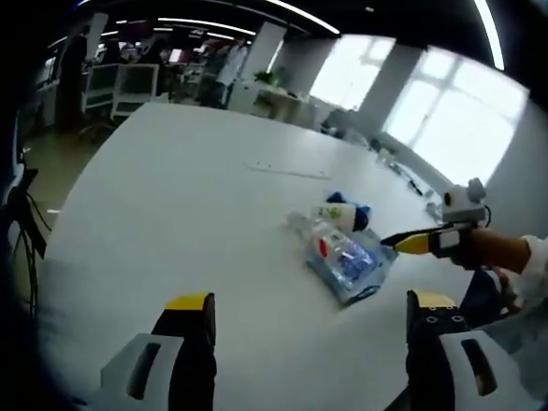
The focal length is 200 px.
Can you tell me which is farther away, the surface at (365,90) or the white table at (172,195)? The surface at (365,90).
Determine whether the bottle at (338,251) is located at a distance greater than 0.2m from the camera. Yep.
Tell me the distance between the bottle at (338,251) and the surface at (250,321). 0.167m.
